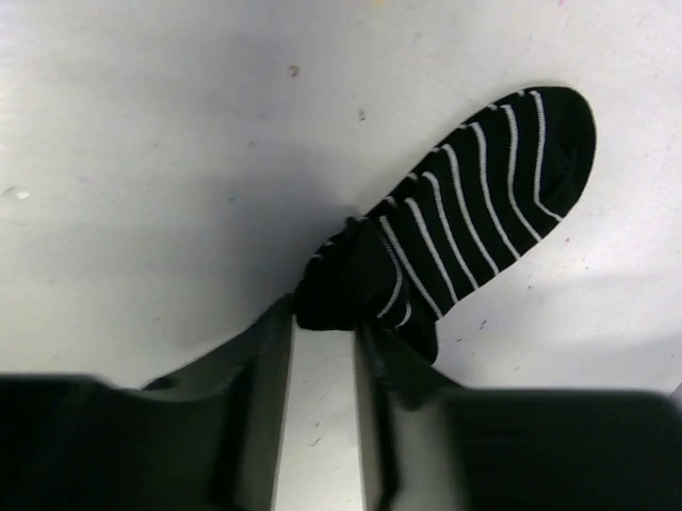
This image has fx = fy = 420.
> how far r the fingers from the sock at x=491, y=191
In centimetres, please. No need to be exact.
About 8 centimetres.
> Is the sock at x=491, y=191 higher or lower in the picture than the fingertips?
Higher.
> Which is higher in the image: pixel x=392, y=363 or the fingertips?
The fingertips.
